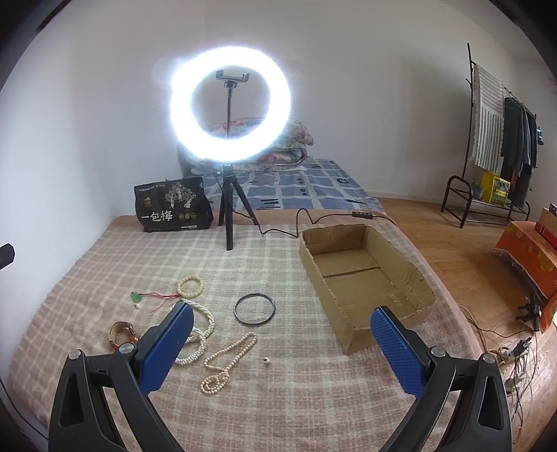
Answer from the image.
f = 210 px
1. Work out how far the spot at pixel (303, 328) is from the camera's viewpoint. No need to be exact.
About 31 cm.
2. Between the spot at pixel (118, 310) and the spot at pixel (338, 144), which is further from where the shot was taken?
My answer is the spot at pixel (338, 144).
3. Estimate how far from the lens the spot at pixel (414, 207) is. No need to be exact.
Somewhere near 161 cm.
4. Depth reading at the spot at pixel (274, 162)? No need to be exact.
Close to 119 cm.
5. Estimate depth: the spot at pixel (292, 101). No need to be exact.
It's 138 cm away.
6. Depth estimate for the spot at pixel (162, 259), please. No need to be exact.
Its depth is about 46 cm.
